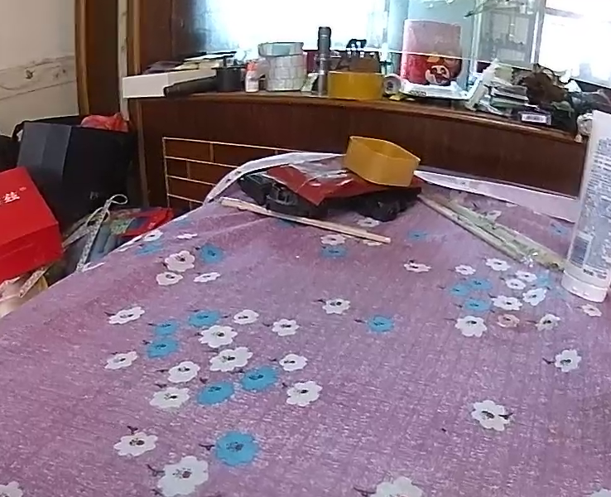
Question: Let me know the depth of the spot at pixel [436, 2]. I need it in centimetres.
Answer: The depth of the spot at pixel [436, 2] is 108.9 cm.

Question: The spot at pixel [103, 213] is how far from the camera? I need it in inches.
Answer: In this image, the depth of the spot at pixel [103, 213] is roughly 48.1 in.

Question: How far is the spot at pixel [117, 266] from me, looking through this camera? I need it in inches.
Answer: The depth of the spot at pixel [117, 266] is 16.2 in.

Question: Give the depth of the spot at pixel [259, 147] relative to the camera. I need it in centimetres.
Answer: The range from the camera to the spot at pixel [259, 147] is 109.2 cm.

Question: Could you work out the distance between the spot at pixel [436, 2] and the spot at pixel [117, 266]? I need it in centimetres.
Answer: From the spot at pixel [436, 2] to the spot at pixel [117, 266] it is 101.6 cm.

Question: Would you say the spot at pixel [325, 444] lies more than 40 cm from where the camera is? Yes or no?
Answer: no

